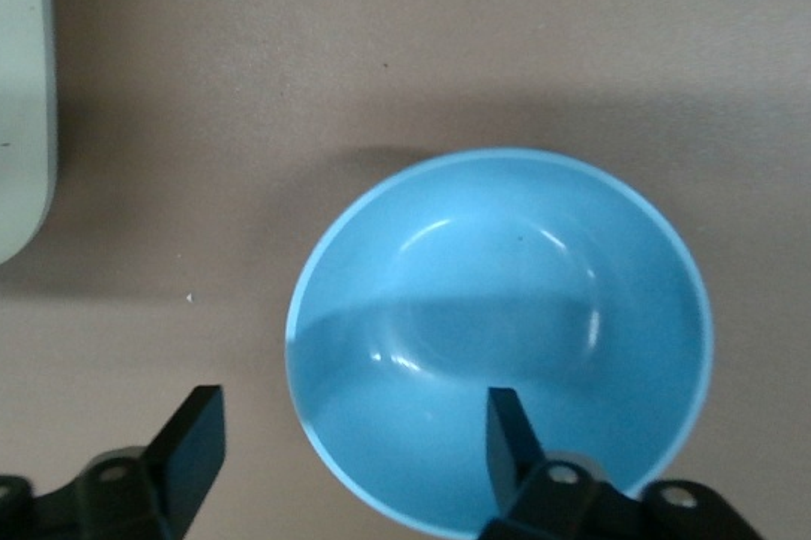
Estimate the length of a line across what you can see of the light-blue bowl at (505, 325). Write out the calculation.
Actual span ~ 13.8 cm
Edge pixels: (291, 395), (699, 279)
Apparent span = sqrt((699 - 291)**2 + (395 - 279)**2) = 424 px
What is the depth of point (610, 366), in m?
0.21
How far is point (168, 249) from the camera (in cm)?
23.5
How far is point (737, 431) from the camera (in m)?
0.25
